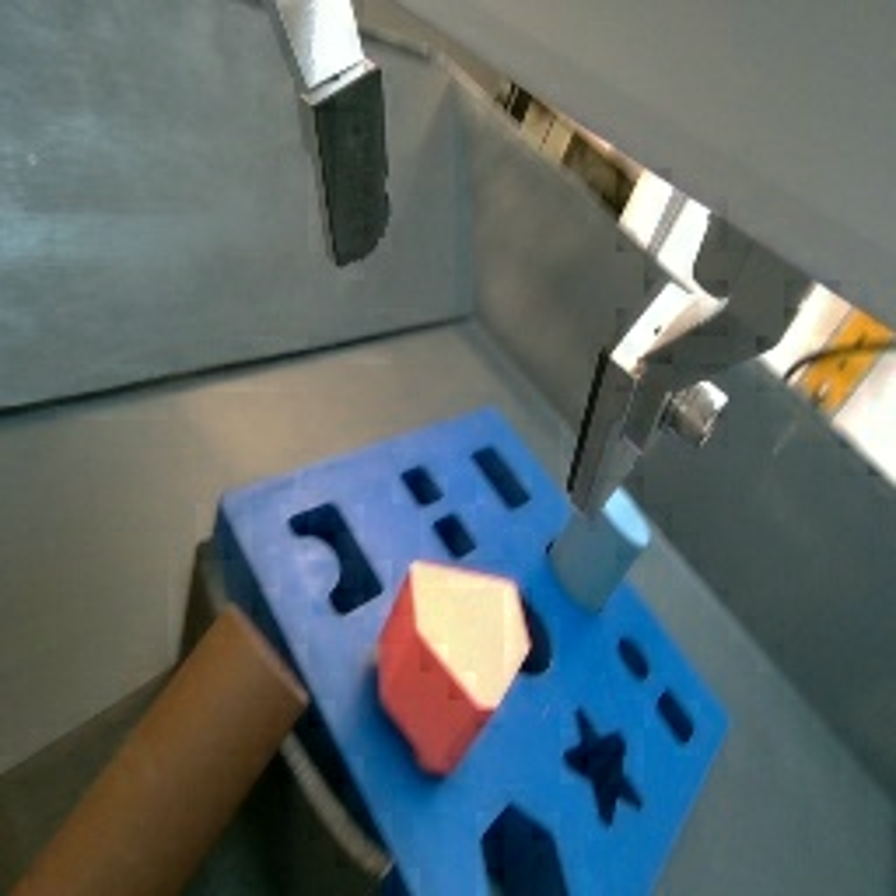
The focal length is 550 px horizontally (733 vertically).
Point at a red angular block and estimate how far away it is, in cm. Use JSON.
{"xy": [453, 645], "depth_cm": 21.4}
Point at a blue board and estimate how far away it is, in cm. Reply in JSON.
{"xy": [463, 491], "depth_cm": 35.7}
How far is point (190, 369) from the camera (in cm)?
37.6
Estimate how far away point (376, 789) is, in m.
0.222
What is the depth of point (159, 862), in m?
0.167
